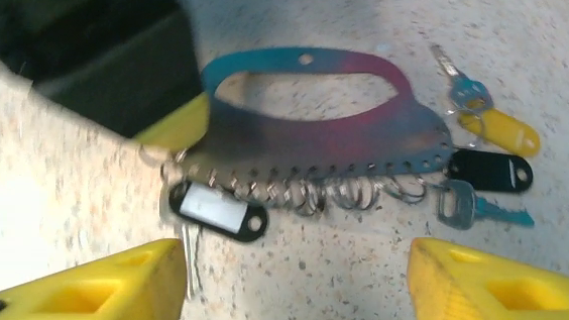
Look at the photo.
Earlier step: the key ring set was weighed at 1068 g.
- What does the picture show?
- A metal key holder with a handle and a row of rings lies on a speckled surface with keys and colored tags, seen above two yellow gripper fingers.
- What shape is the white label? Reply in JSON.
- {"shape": "rectangle"}
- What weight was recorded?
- The recorded weight was 1068 g.
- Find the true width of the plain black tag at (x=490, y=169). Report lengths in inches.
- 0.8in
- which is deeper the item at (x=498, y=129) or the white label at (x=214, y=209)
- The more distant is the item at (x=498, y=129).
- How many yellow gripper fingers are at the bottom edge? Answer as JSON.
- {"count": 2}
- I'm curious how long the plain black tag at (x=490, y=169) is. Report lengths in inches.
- It's 1.9in long.
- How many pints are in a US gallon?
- Eight pints
